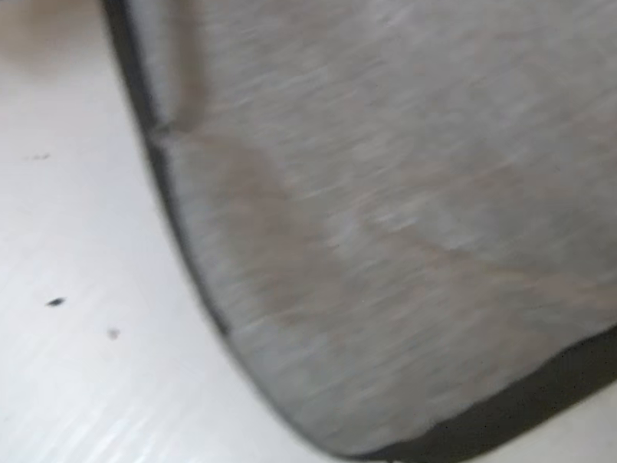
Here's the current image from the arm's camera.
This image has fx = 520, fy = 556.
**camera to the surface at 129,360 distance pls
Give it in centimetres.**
13.2 centimeters

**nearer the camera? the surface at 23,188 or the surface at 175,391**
the surface at 175,391

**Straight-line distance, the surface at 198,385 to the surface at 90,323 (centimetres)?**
3.3 centimeters

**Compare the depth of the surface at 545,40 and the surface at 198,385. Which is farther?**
the surface at 198,385

